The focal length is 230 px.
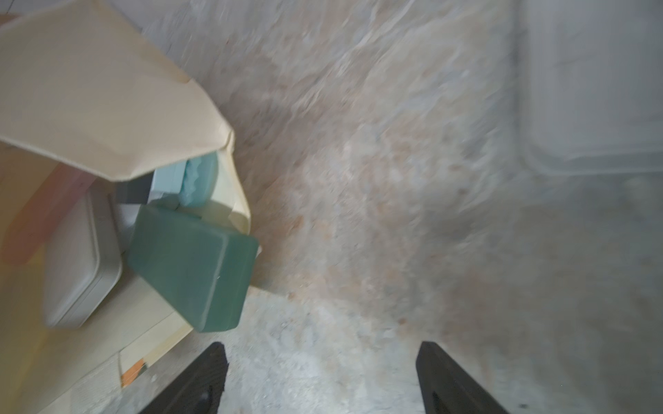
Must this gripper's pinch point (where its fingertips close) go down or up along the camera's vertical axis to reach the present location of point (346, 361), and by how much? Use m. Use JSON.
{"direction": "down", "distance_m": 0.050}

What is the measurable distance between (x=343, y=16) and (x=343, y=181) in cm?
19.0

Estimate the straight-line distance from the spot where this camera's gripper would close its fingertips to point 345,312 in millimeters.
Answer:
93

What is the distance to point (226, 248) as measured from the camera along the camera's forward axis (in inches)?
6.21

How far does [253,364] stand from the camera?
0.691 feet

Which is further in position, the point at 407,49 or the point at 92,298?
the point at 92,298

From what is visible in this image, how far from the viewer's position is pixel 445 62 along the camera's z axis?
0.194 metres

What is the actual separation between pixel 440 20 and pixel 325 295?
246 mm

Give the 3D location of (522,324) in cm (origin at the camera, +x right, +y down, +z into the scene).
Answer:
(11.7, 5.7, 13.4)

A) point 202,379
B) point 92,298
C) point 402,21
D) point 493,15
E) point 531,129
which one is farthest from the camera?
point 92,298

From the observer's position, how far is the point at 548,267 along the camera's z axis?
13.5cm

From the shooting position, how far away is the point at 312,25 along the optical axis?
0.285 meters

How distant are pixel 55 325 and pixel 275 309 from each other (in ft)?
0.857

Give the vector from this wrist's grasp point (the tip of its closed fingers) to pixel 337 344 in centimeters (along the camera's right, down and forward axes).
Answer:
(1.1, 4.1, 8.6)

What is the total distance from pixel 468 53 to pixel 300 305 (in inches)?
9.36

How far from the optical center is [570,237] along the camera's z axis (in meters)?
0.134

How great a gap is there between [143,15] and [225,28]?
240 millimetres

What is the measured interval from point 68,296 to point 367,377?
32.3cm

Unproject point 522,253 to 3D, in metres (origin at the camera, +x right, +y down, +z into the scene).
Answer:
(0.123, 0.020, 0.142)

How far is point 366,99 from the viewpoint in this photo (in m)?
0.222

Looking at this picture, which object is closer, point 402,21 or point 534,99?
point 534,99

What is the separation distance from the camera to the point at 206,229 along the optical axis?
0.172 meters

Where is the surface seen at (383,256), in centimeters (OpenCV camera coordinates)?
(4.8, 2.8, 18.0)

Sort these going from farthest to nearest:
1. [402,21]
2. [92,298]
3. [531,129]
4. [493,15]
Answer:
[92,298]
[402,21]
[493,15]
[531,129]

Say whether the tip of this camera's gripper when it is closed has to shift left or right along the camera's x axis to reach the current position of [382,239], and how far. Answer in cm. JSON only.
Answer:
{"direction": "right", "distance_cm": 4.7}

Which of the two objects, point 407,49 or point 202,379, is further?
point 407,49

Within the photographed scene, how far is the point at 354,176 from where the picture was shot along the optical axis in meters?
0.209
